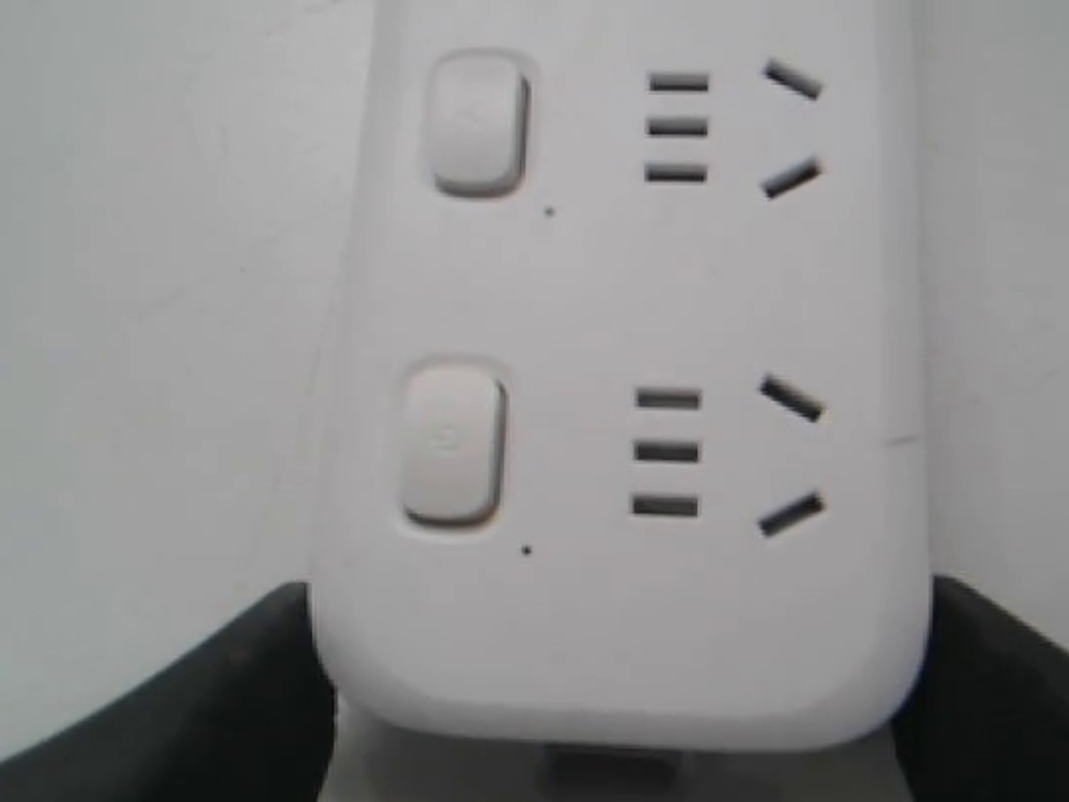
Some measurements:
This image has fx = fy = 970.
[request] How big is the switch at (479, 89) along its longest side? Answer in a sentence.
[reply] A ruler laid along the switch at (479, 89) would read about 1.7 cm.
[request] Distance of the switch at (479, 89) from the lens? Answer in a sentence.
[reply] The switch at (479, 89) lies at roughly 11.0 cm from the camera.
[request] Teleop here, how wide is the switch at (479, 89) so I can set the jaws? Answer in a sentence.
[reply] The physical width of the switch at (479, 89) comes out to 1.1 cm.
